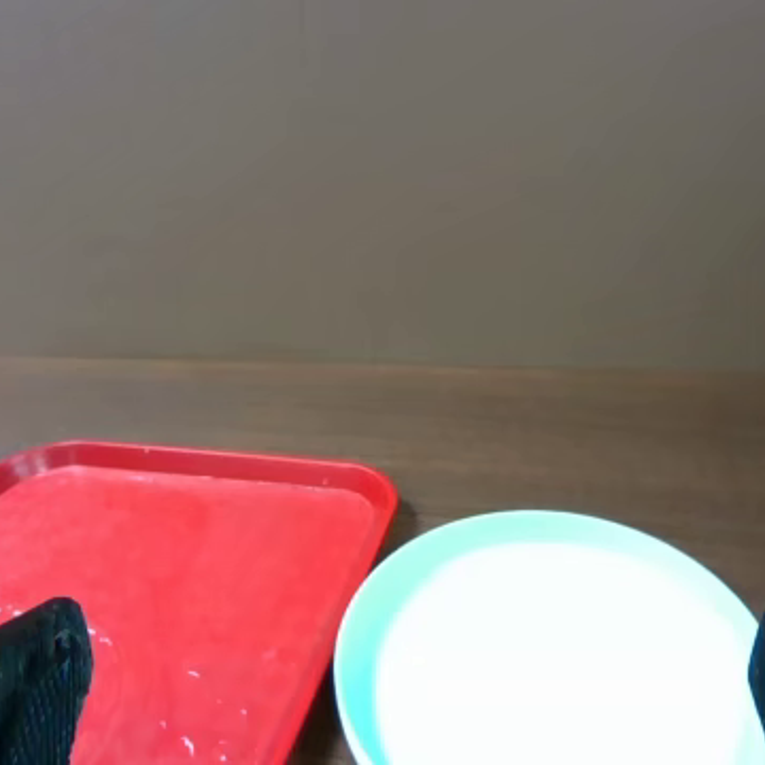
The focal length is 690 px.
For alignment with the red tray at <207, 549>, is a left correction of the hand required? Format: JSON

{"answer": true}

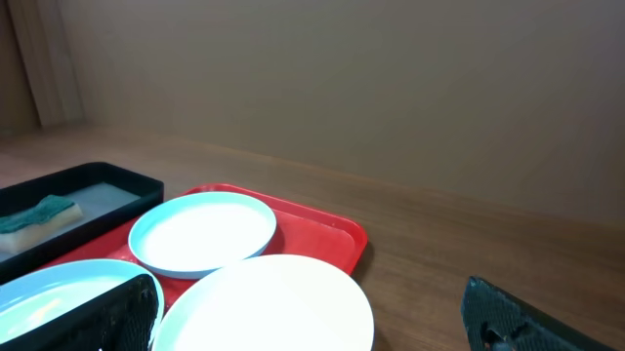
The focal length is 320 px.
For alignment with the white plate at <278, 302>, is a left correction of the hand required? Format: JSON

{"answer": true}

